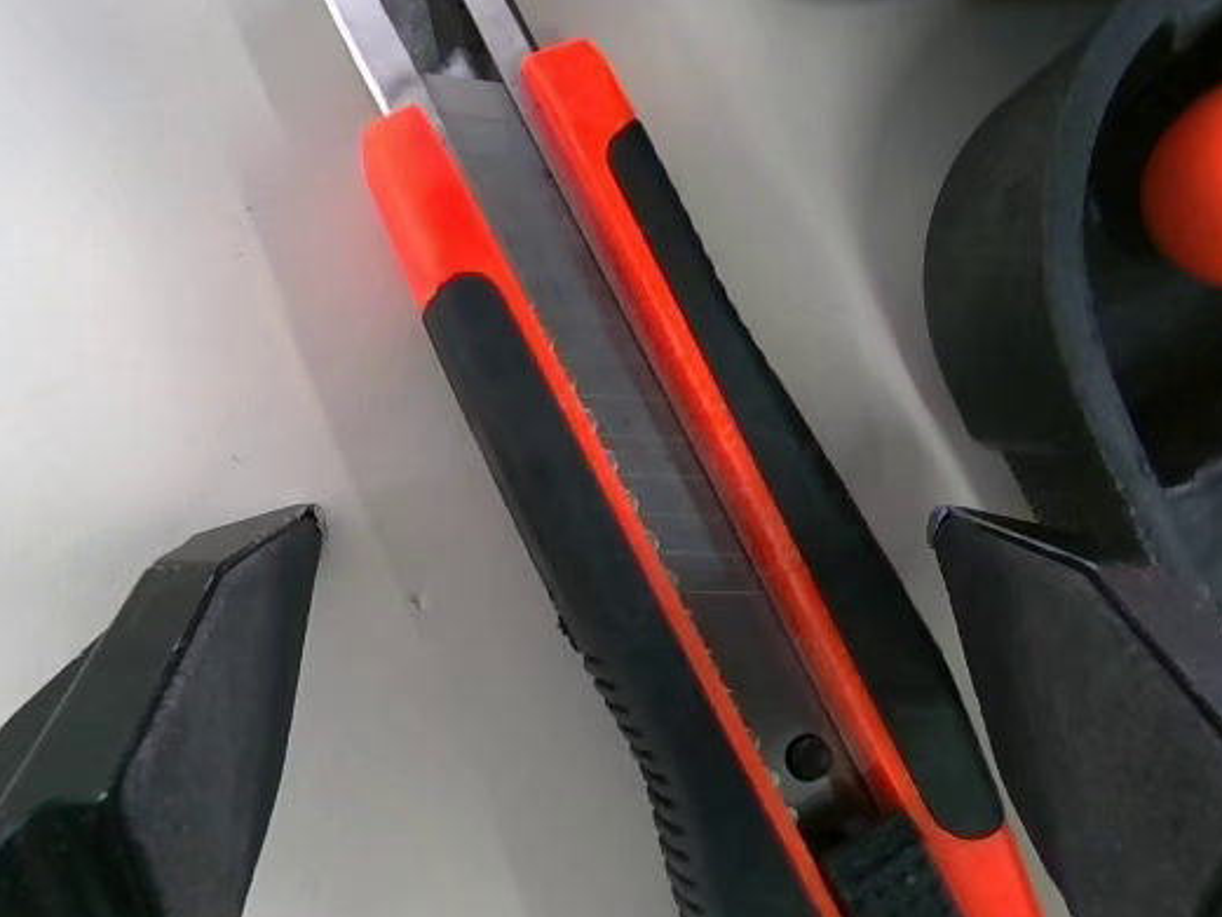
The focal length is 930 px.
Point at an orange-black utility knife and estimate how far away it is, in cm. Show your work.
Location: (763, 662)
Edges: (529, 550), (807, 432)
Apparent size = √((807 - 529)² + (550 - 432)²) = 302 px
Physical size ≈ 3.1 cm
Depth = focal length × physical size / apparent size = 930 × 3.1 / 302 = 9.5 cm
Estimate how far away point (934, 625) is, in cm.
11.2
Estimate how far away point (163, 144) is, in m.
0.101
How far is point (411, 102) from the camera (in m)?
0.096
